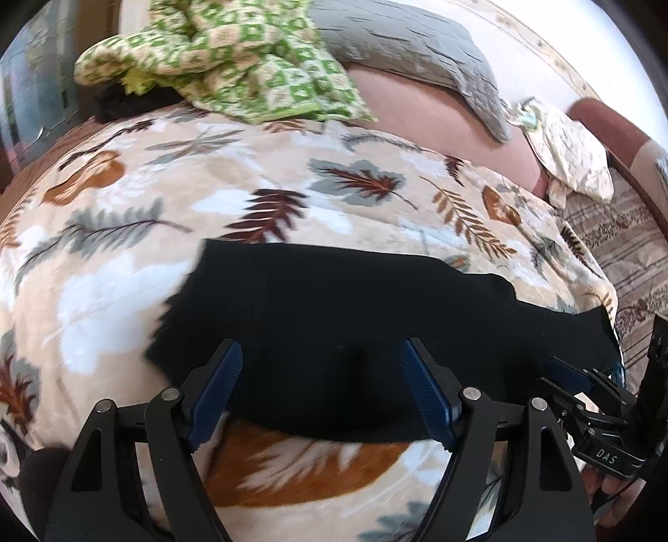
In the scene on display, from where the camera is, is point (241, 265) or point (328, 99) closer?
point (241, 265)

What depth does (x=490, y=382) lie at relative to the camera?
0.486 ft

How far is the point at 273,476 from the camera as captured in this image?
11.5 cm

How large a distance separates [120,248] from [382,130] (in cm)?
58.1

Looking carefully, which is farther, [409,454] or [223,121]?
[223,121]

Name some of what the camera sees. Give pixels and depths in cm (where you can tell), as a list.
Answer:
- pale printed cloth [572, 154]
- leaf-patterned blanket [125, 259]: 17.0 cm

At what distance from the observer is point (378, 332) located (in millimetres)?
153

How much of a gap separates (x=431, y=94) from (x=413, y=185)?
338mm

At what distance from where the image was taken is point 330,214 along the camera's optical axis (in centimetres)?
26.9

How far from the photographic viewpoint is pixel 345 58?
43.2 centimetres

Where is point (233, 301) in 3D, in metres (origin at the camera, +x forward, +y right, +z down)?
(0.159, -0.057, 0.019)

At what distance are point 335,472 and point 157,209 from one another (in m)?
0.257

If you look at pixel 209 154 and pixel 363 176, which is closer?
pixel 209 154

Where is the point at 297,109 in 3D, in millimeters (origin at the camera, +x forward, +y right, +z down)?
(399, -43, -295)

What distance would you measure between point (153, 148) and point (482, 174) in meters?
0.672

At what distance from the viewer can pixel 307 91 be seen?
387 mm

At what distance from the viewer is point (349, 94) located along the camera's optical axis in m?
0.423

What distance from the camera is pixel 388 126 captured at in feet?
1.742
